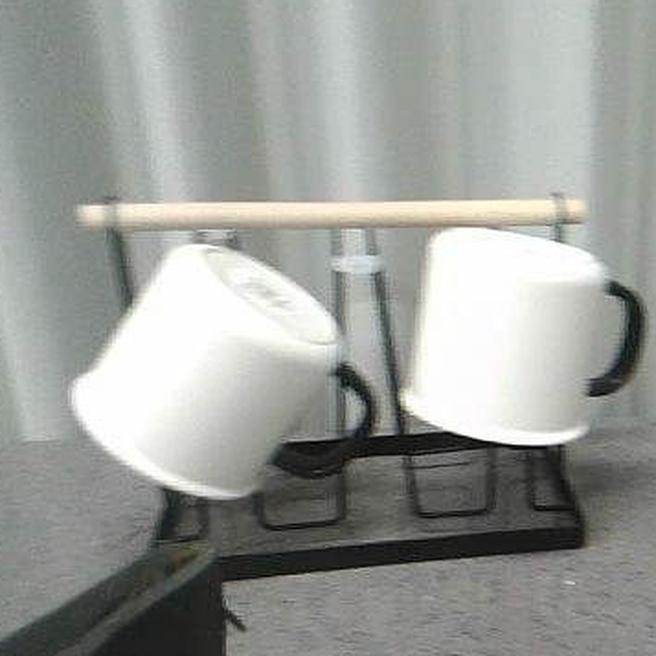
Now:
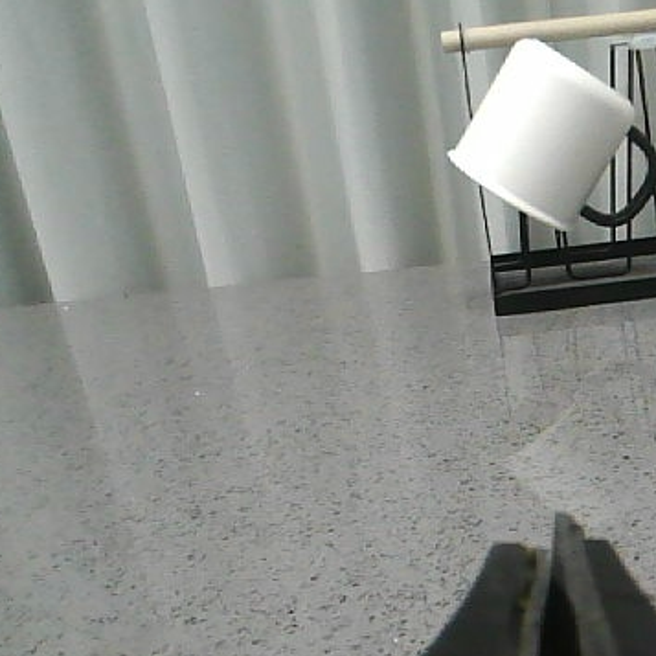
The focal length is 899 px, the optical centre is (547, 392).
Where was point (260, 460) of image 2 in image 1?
out of view
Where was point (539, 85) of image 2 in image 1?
[191, 332]
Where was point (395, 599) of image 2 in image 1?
out of view
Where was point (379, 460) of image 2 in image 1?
out of view
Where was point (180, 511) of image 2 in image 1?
out of view
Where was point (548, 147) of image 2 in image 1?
[204, 411]
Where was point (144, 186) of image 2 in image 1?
out of view
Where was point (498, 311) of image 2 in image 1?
hidden
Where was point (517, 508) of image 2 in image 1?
out of view
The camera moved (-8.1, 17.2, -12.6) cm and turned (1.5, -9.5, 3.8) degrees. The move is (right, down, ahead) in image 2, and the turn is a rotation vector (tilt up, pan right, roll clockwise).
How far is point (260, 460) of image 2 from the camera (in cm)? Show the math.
Match in image 1: out of view, so can't triangulate
Depth: about 41.9 cm
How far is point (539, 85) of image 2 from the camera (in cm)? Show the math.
Match in image 1: (191, 332)
Lens distortion: small
Without the rotation = (191, 332) rotated by (-1.5, 9.5, -3.8) degrees = (352, 376)
Parallax in y = 376 - 85 = 291 px
Pixels from centre = 376 - 392 = -16 px
Depth = (focal length * move down - pixels from centre * move ahead) / parallax = (899 * 17.2 - (-16) * (-12.6)) / 291 = (15462.8 - 201.6) / 291 = 15261.2 / 291 = 52.4 cm
